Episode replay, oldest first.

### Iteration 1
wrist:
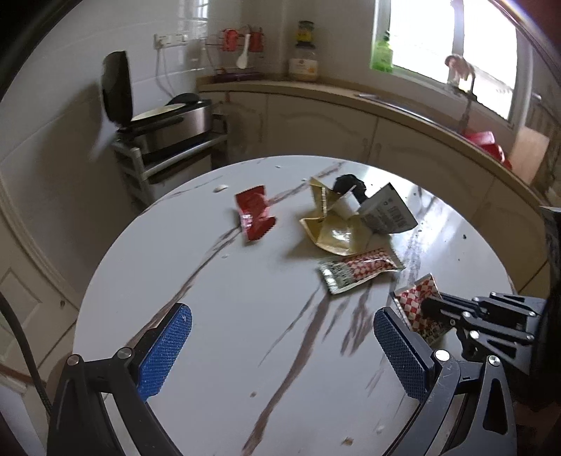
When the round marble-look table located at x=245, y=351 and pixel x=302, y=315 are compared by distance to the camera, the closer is the round marble-look table located at x=245, y=351.
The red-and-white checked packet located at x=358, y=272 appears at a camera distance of twenty-two centimetres.

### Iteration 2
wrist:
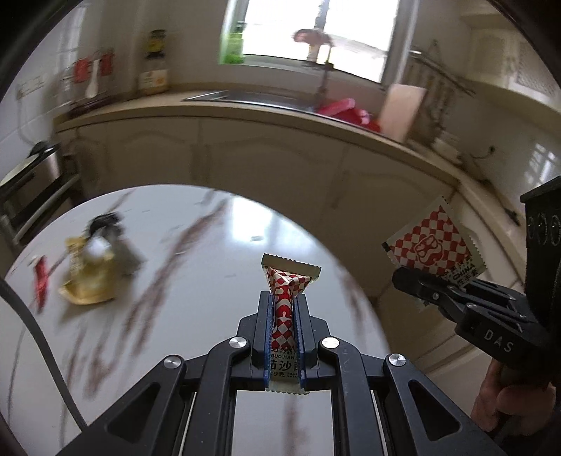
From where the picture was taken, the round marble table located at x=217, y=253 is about twenty-eight centimetres away.
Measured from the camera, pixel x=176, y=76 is eighty-five centimetres away.

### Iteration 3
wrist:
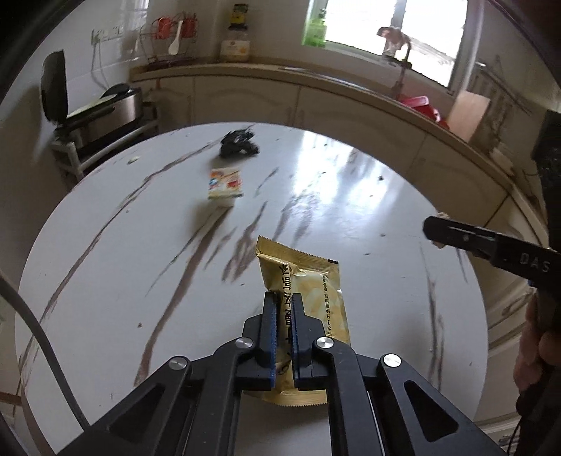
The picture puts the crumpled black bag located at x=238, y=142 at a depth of thirty centimetres.
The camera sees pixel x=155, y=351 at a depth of thirteen centimetres.

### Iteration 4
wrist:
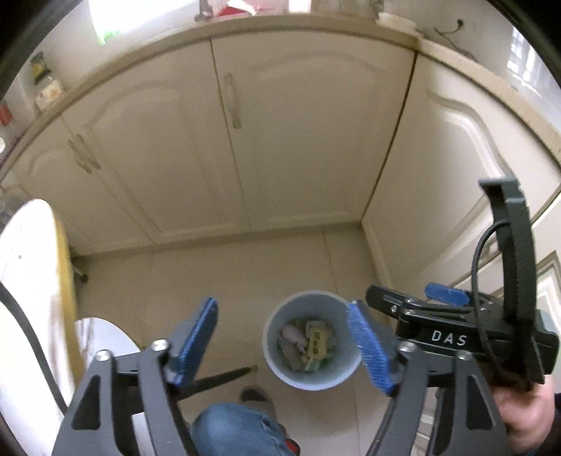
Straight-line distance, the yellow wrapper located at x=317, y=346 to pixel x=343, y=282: twenty-six centimetres.
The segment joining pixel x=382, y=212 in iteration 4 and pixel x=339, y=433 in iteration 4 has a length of seventy-four centimetres.
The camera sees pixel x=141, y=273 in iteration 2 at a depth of twenty-three centimetres.
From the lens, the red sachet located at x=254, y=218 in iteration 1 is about twenty-six centimetres away.
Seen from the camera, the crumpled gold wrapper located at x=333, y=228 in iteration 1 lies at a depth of twenty-six centimetres.
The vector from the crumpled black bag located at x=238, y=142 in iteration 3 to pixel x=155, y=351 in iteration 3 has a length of twenty-eight centimetres.
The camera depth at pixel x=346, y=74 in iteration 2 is eighty-nine centimetres.
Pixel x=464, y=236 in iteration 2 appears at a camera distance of thirteen centimetres.
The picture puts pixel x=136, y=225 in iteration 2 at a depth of twenty-nine centimetres.
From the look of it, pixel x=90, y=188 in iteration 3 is twenty-three centimetres from the camera.
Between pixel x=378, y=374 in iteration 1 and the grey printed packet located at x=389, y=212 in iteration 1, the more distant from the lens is the grey printed packet located at x=389, y=212 in iteration 1.
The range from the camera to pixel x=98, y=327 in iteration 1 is sixteen centimetres.
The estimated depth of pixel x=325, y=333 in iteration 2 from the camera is nine centimetres.
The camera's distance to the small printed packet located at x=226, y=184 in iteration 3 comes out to twenty-four centimetres.
